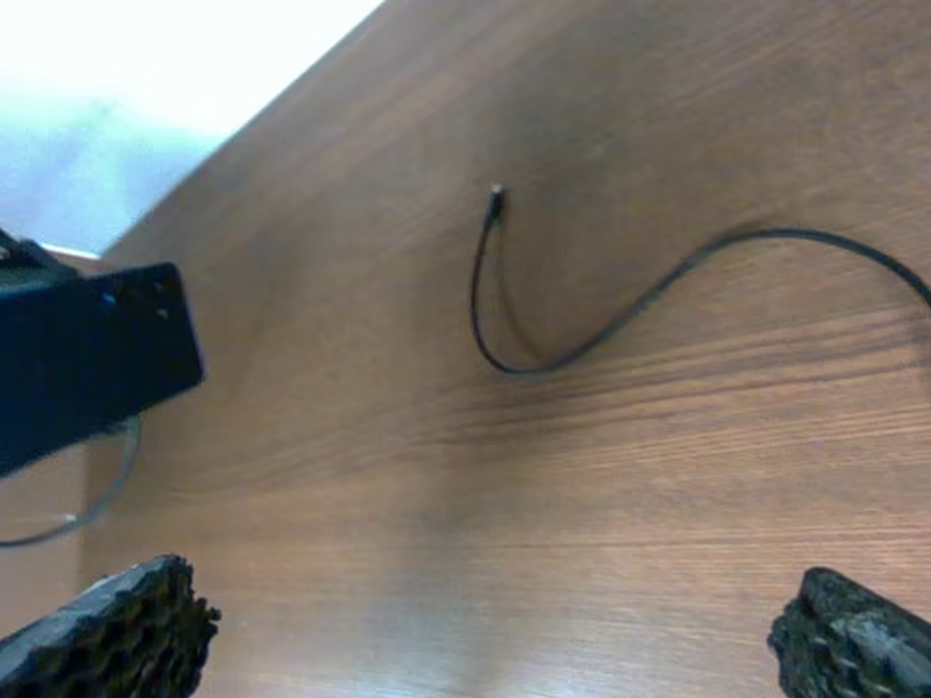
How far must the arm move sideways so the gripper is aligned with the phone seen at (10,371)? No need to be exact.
0.22 m left or so.
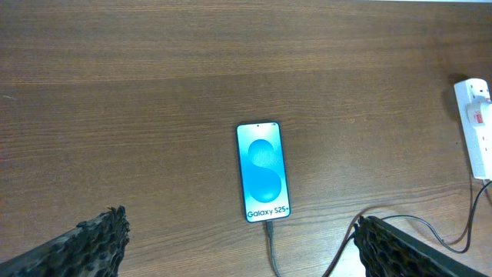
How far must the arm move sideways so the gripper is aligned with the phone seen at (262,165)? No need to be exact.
0.03 m right or so.
